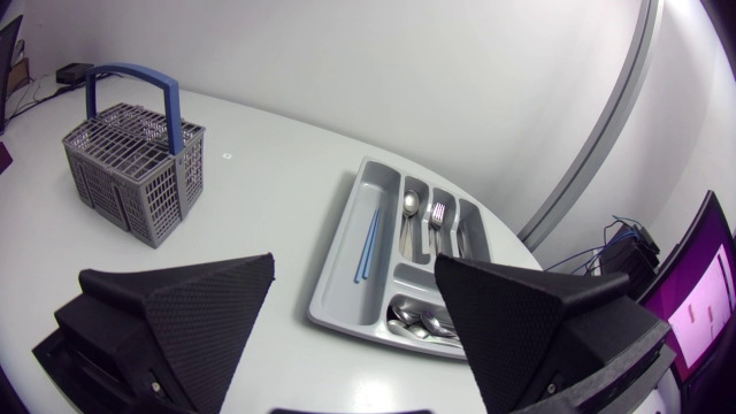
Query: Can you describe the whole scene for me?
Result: A white table stands against a pale wall, with a grey plastic basket on the left and a grey compartment tray holding utensils nearer the middle. My two black gripper fingers reach in from the bottom of the view. A screen is partly visible at the right edge, with some dark equipment and blue cables near it.
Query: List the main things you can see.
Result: Basket, cutlery tray, spoons, fork, blue sticks, table, screen, gripper fingers
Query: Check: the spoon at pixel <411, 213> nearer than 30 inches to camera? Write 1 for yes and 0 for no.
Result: 1
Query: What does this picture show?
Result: A gripper's two black fingers are over a white table that holds a grey cutlery tray and a grey basket with a blue handle.
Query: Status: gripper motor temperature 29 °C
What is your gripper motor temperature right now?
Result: 29 °C
